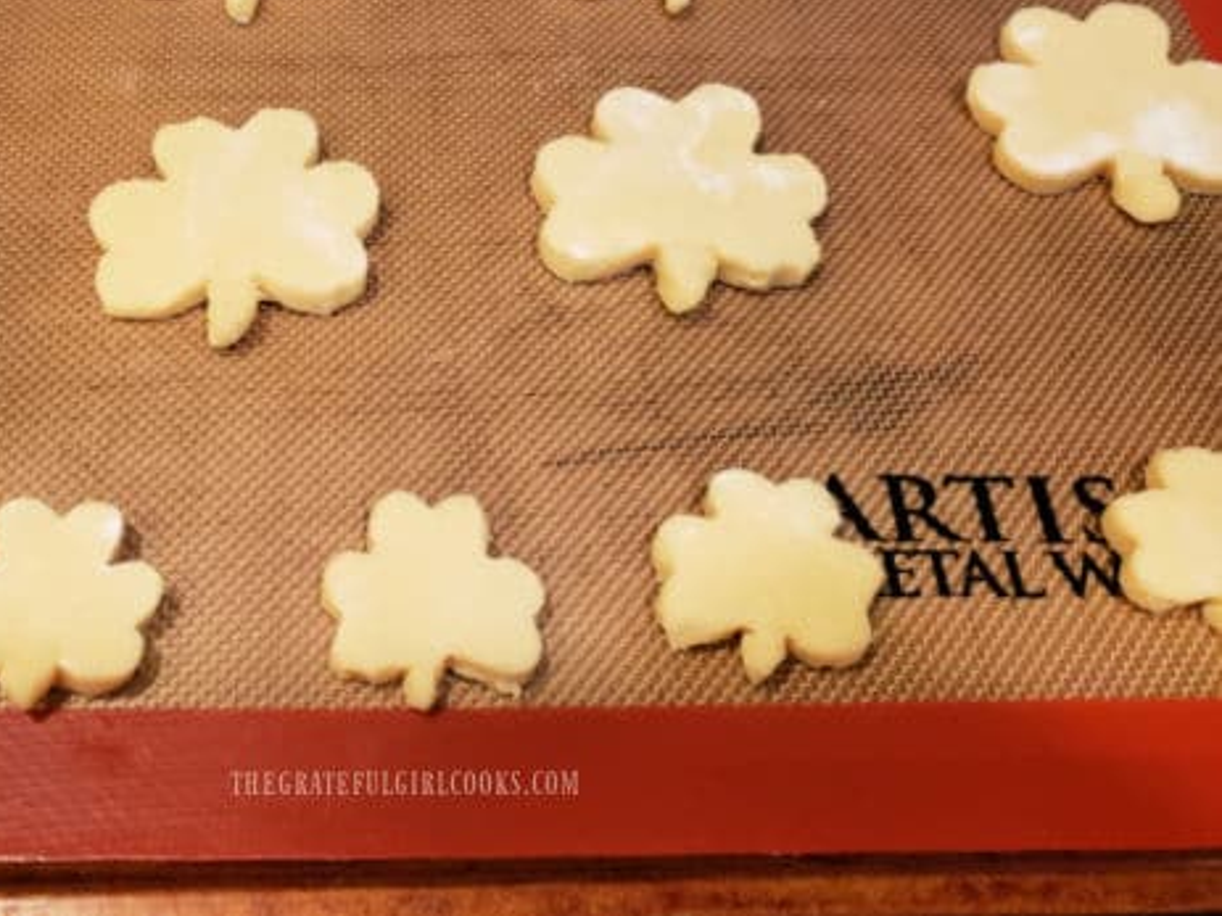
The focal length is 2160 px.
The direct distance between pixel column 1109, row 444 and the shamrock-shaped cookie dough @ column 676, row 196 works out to 12cm.
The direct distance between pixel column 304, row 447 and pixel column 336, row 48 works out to 12cm.
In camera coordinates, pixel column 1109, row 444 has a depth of 50cm.
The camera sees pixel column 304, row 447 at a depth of 49cm.
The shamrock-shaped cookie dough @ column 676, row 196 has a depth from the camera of 52cm.
